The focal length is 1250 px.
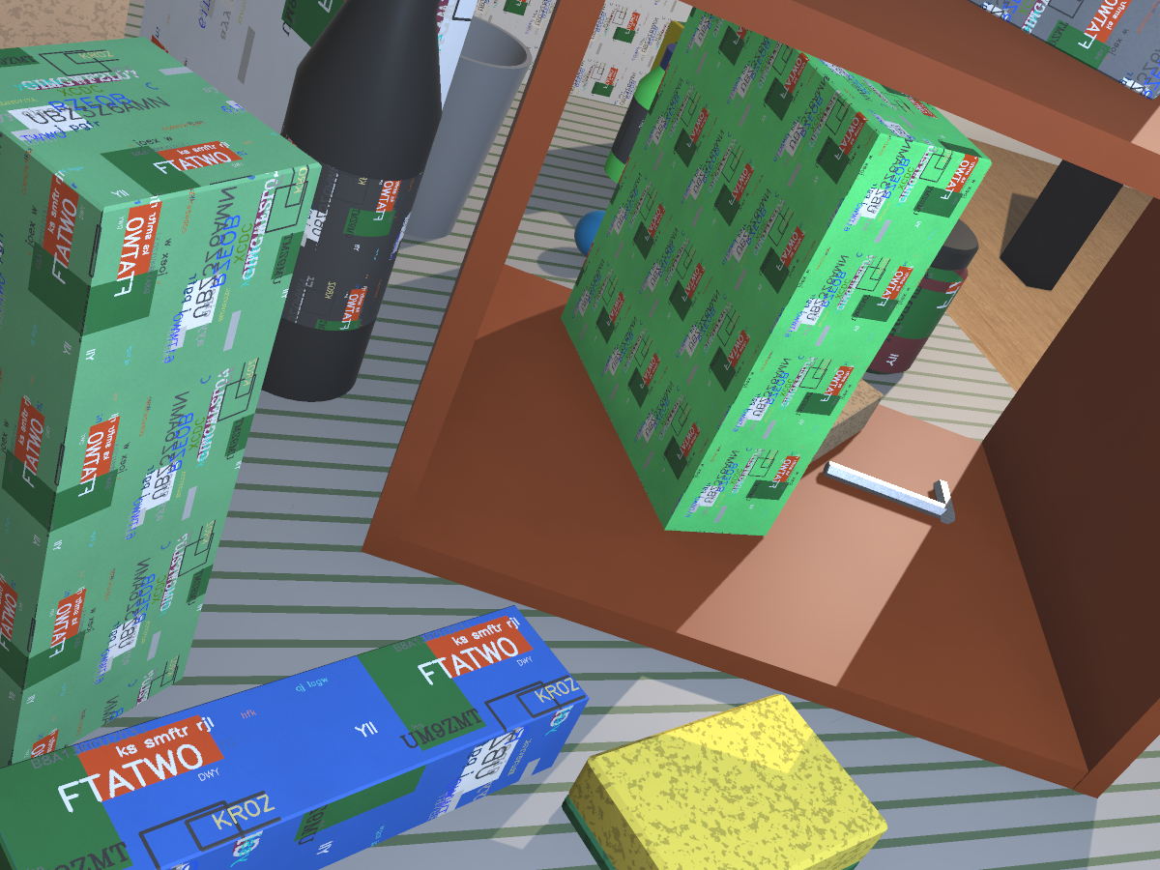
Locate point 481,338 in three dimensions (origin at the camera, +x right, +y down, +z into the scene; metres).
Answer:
(-0.050, -0.049, 0.634)

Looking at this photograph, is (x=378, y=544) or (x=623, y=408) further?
(x=623, y=408)

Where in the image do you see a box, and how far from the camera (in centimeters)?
(757,266), 51.5 centimeters

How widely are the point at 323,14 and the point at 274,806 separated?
0.382 meters

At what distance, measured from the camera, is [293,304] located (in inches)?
20.92

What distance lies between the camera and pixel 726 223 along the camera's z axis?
0.538 meters

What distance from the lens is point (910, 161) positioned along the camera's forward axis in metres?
0.465

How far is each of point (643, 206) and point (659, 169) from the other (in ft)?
0.067

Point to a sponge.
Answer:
(724, 797)

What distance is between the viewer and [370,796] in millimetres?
373

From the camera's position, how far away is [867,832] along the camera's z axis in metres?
0.442

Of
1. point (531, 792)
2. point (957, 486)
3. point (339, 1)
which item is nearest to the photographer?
point (531, 792)

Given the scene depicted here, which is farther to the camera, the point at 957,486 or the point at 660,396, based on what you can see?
the point at 957,486

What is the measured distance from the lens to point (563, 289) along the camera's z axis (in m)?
0.705

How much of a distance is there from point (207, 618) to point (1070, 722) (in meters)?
0.376

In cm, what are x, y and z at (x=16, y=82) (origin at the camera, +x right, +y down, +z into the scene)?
(-13.0, -8.1, 29.0)

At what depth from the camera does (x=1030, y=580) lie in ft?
2.094

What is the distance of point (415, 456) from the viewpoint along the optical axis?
472 millimetres

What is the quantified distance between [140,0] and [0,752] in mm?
611
